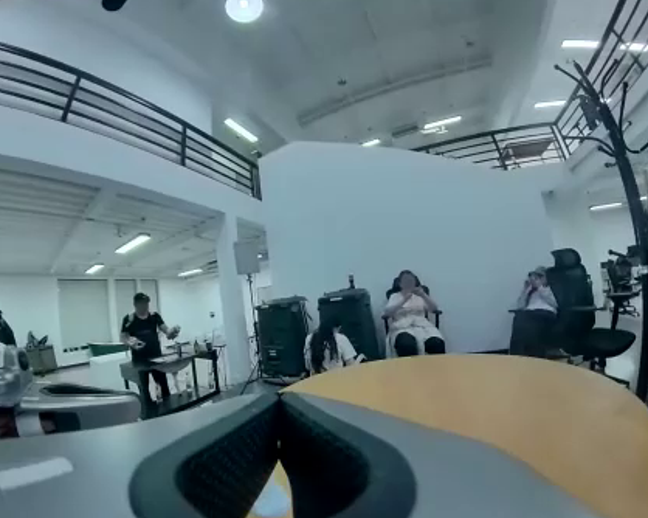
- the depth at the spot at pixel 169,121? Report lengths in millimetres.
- Roughly 2206mm.
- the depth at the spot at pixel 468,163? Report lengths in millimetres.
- Roughly 2464mm.
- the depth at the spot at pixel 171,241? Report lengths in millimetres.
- Roughly 3342mm.
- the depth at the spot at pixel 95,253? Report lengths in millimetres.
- Roughly 3036mm.
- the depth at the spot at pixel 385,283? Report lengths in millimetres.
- Roughly 2613mm.
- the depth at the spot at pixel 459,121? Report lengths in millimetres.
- Roughly 4817mm.
